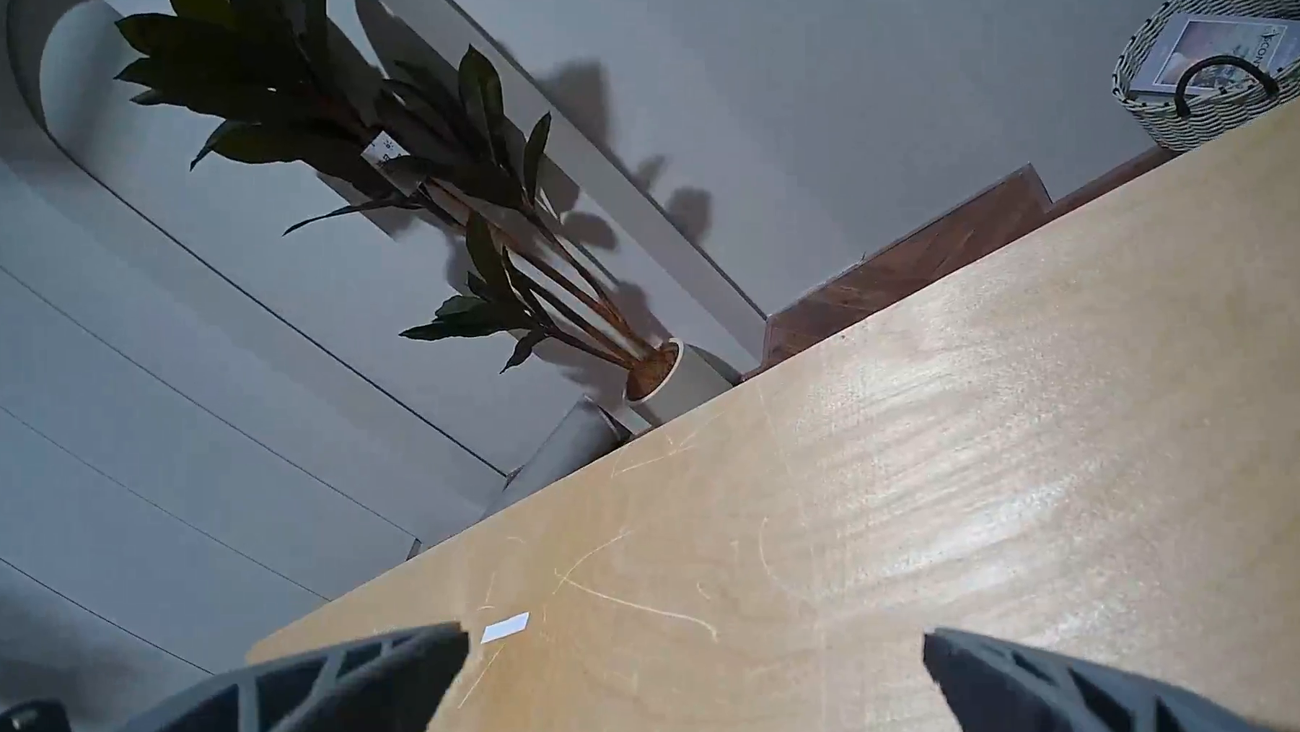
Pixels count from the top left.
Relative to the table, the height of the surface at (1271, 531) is 0 millimetres.
